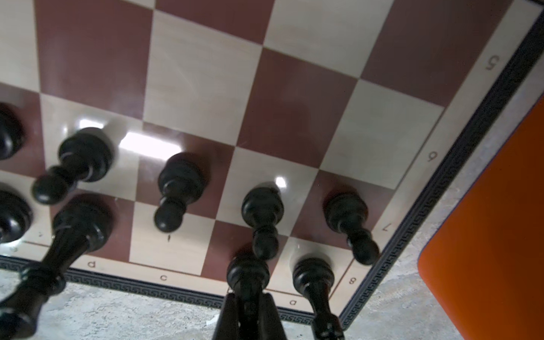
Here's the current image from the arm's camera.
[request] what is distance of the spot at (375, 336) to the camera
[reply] about 17.5 centimeters
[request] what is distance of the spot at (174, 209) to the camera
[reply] about 7.1 centimeters
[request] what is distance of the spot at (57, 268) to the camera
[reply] about 7.3 centimeters
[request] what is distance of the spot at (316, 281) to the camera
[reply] about 10.8 centimeters
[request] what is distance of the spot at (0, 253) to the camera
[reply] about 9.7 centimeters
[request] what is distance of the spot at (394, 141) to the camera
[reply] about 9.2 centimeters
